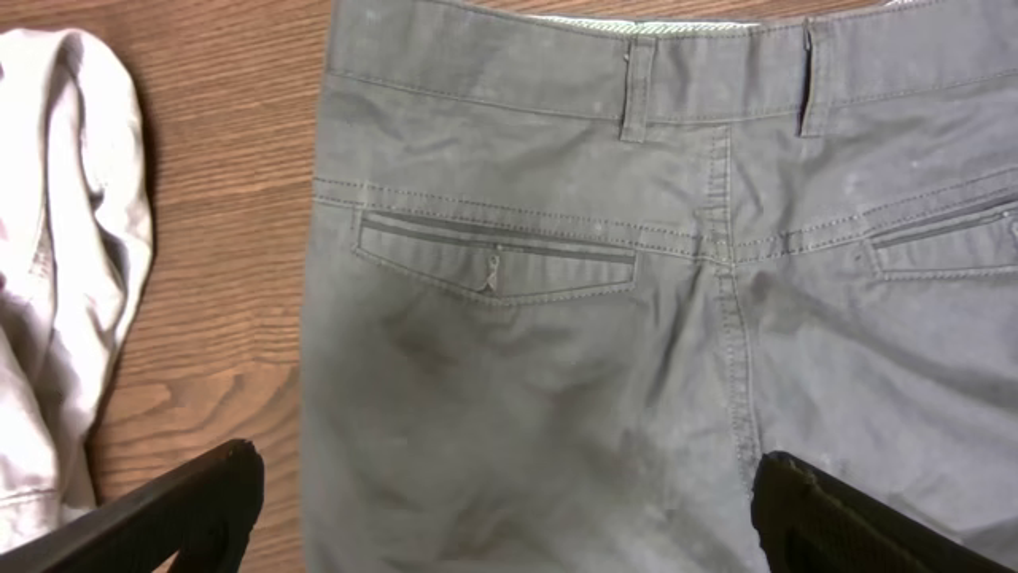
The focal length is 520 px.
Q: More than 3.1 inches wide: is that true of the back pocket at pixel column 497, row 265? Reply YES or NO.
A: NO
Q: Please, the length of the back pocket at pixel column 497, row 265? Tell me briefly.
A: The longest visible dimension of the back pocket at pixel column 497, row 265 is 5.3 inches.
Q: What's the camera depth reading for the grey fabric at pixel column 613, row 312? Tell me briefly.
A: The camera is separated from the grey fabric at pixel column 613, row 312 by 9.7 inches.
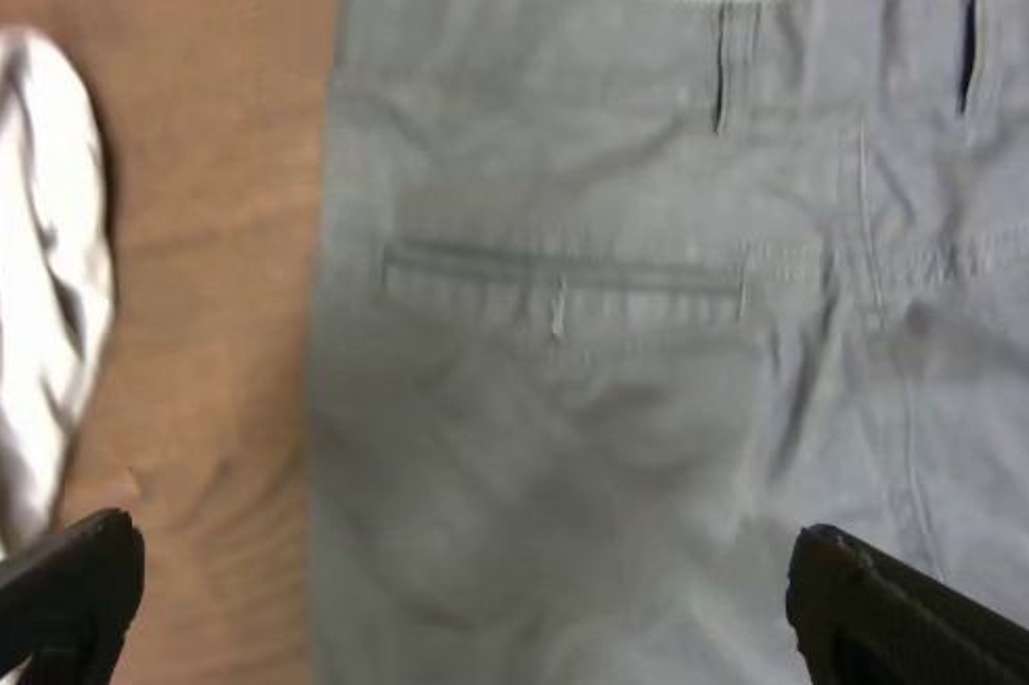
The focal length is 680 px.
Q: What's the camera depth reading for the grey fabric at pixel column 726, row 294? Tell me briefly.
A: The camera is separated from the grey fabric at pixel column 726, row 294 by 9.8 inches.
